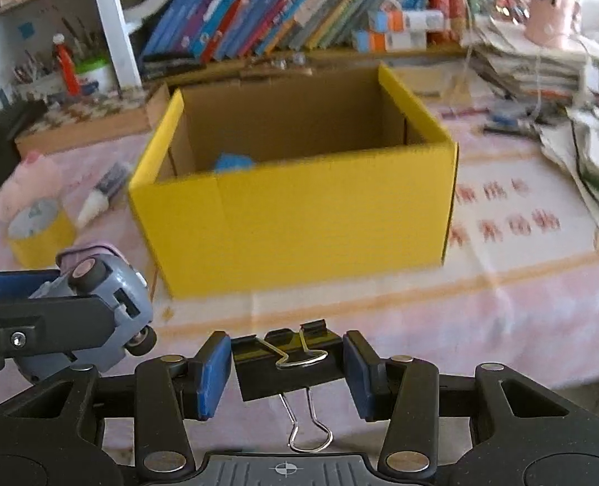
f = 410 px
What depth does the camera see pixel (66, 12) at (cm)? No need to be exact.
84

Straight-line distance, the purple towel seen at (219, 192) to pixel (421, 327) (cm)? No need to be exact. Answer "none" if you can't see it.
none

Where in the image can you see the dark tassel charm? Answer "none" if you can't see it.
none

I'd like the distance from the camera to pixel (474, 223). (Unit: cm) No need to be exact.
39

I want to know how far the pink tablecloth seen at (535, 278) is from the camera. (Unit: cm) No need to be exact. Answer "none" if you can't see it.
32

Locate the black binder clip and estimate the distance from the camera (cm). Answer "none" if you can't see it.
(289, 359), 13 centimeters

